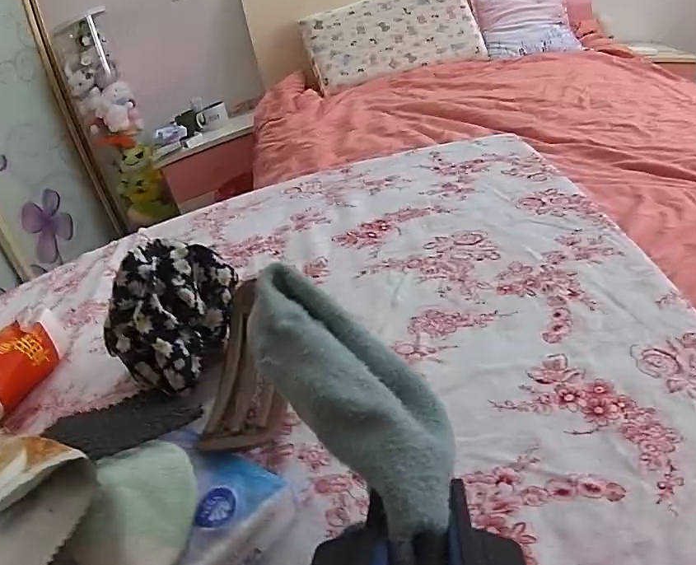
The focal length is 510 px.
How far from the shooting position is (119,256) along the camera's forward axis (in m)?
0.385

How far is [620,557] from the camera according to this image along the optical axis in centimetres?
11.4

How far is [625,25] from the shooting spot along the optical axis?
2079 mm

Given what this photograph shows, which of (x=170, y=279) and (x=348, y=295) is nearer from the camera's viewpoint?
(x=170, y=279)

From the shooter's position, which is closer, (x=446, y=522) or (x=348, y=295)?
(x=446, y=522)

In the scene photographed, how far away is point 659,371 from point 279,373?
0.477ft

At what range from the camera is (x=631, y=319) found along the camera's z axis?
7.61 inches

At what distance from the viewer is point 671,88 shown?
1.322m

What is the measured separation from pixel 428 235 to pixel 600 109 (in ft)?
4.014

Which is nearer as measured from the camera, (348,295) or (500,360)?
(500,360)

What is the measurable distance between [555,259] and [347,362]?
0.560 feet

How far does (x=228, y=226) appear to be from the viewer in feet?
1.207

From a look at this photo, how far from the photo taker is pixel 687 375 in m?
0.160

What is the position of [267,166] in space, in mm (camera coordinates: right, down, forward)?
(-227, -325, 1377)

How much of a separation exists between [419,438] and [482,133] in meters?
1.194

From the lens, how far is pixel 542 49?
1.796 m

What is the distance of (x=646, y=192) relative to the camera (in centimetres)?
78.8

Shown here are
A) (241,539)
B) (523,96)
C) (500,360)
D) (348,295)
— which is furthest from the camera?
(523,96)

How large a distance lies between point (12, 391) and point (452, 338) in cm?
24.5

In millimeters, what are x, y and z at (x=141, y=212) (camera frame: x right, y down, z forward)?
(-934, -342, 2153)

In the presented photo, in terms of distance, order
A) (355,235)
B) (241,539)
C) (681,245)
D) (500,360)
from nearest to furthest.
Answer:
(241,539), (500,360), (355,235), (681,245)

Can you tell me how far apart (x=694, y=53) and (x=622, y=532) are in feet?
10.008

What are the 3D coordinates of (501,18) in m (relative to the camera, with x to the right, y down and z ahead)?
(0.578, -1.126, 1.837)
